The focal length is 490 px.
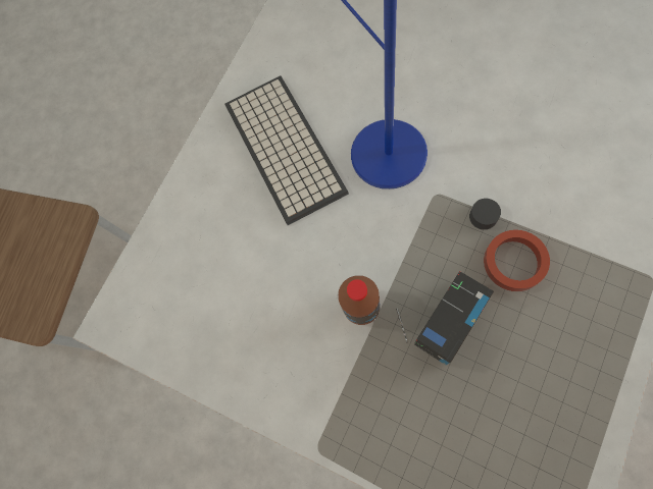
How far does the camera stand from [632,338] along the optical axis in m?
0.794

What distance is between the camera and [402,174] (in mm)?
913

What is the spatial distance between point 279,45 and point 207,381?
70.1cm

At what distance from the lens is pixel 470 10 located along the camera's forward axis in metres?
1.022

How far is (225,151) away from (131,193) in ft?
3.988

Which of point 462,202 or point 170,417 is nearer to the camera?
point 462,202

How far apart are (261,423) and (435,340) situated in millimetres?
320

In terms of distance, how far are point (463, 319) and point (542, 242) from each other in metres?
0.207

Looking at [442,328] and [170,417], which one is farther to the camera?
[170,417]

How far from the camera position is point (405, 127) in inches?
37.07

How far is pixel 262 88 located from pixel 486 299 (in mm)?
605

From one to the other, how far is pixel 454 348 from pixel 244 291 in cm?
38.0

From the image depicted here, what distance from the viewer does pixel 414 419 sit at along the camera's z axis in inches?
31.32

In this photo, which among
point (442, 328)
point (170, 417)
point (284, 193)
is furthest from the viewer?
point (170, 417)

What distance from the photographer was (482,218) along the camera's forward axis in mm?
855

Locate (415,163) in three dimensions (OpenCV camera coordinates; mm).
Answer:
(166, -151, 917)

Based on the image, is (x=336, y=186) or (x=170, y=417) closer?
(x=336, y=186)

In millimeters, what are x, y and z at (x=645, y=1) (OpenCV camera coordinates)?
(636, -485, 981)

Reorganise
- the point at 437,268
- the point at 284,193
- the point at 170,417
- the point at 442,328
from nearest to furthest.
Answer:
the point at 442,328 → the point at 437,268 → the point at 284,193 → the point at 170,417

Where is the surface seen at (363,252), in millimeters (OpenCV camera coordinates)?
(67, 14, 891)

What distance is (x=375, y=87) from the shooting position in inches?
39.08

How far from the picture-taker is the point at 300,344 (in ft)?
2.800

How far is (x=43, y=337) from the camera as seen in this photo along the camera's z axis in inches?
55.14
